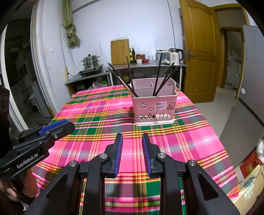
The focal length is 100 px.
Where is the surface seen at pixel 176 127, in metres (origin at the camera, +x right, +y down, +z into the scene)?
(0.155, 0.058, 0.325)

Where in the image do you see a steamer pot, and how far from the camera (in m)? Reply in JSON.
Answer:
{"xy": [90, 62], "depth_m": 1.315}

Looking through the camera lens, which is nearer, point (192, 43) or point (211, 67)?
point (192, 43)

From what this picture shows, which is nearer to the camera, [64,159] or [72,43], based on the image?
[64,159]

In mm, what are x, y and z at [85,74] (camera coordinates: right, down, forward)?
(-676, -541, 1307)

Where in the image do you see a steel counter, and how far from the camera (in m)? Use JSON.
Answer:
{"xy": [145, 65], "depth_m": 1.271}

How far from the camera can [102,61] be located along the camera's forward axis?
1612 mm

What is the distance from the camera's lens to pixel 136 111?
333 millimetres

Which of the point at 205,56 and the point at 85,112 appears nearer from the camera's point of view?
the point at 85,112

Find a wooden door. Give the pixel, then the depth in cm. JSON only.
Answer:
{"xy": [200, 49], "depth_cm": 110.3}

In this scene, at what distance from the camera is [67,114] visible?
0.480 meters

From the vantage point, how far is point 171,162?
2.63 inches

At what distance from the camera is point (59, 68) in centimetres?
113.0

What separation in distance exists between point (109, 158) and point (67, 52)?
188.4 centimetres

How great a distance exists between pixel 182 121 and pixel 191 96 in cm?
153.4

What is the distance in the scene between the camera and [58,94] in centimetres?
117.4

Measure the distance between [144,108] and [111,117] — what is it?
0.162 meters

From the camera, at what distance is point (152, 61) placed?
5.039 feet

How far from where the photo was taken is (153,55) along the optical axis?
1542 mm

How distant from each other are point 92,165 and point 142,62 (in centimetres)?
167.4
